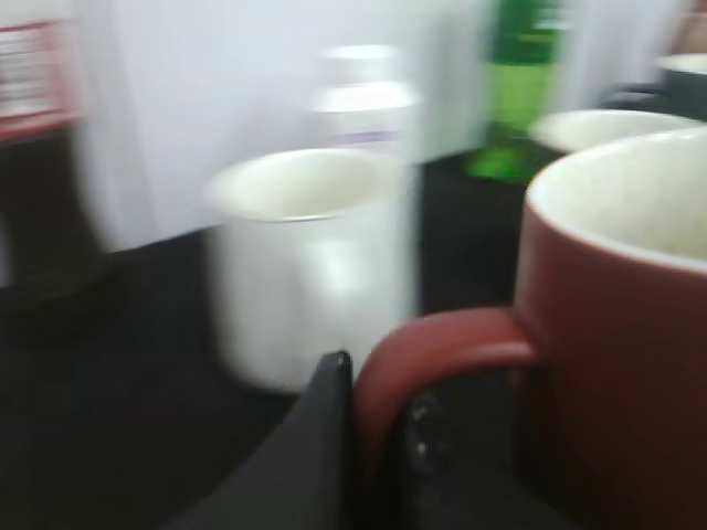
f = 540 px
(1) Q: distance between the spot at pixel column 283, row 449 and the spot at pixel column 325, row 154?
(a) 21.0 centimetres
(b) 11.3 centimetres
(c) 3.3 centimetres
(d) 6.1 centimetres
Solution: (a) 21.0 centimetres
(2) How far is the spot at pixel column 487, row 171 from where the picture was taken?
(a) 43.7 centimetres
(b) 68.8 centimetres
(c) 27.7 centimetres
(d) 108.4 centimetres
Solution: (a) 43.7 centimetres
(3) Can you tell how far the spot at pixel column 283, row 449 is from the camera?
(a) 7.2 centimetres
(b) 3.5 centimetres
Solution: (a) 7.2 centimetres
